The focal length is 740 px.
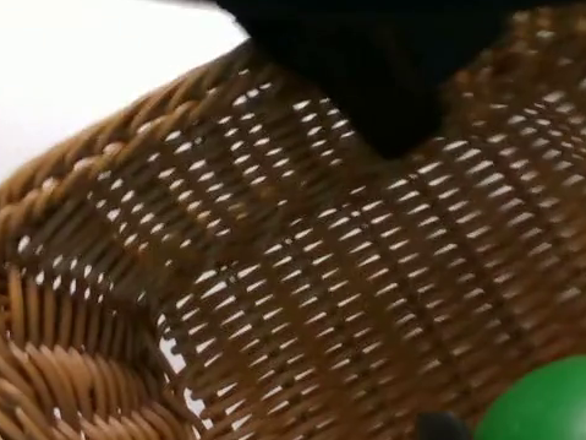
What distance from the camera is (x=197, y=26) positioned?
0.410m

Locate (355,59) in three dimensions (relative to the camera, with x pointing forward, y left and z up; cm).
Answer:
(18.8, -1.6, 4.0)

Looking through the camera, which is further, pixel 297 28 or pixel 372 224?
pixel 372 224

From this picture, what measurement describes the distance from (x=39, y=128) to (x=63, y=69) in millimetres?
35

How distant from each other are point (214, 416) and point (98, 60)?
22.6 cm

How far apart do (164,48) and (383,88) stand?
23.1 centimetres

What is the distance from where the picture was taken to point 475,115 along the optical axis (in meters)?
0.261

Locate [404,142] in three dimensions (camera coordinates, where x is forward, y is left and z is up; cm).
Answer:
(22.5, -3.3, 2.3)

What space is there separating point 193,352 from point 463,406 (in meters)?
0.096

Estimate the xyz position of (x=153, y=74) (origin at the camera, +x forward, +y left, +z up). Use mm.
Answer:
(402, 73, 76)

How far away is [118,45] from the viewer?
1.342 feet

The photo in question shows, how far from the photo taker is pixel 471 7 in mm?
133

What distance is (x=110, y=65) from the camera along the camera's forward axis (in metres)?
0.405

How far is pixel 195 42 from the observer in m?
0.408

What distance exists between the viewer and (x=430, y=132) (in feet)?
0.753

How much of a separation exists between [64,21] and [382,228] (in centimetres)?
24.0

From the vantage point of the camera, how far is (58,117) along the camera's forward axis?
396 millimetres

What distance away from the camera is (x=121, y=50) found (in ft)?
1.338

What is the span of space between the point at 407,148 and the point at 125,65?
0.733ft
